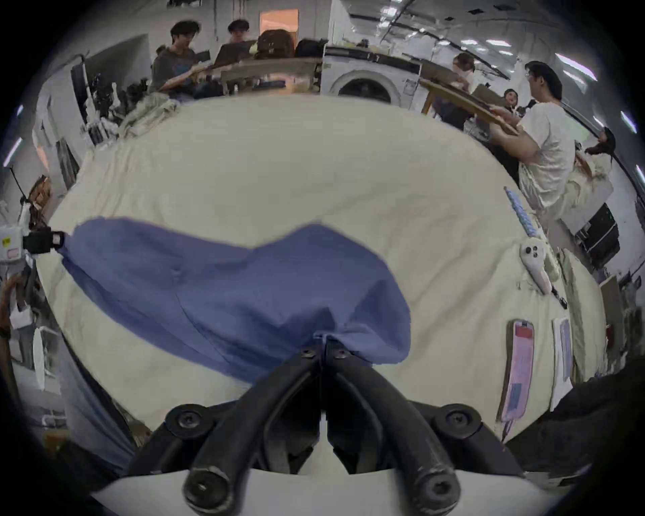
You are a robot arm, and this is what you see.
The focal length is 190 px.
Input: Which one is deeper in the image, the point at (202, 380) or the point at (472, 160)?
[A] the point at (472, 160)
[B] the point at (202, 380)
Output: A
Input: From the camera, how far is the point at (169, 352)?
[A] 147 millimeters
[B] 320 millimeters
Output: A
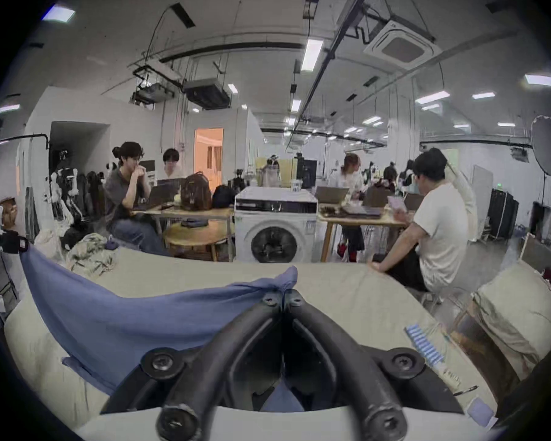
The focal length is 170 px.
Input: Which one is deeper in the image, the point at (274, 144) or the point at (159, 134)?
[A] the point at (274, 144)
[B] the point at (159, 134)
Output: A
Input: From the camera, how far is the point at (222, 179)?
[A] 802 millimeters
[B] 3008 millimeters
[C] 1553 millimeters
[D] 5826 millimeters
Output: D
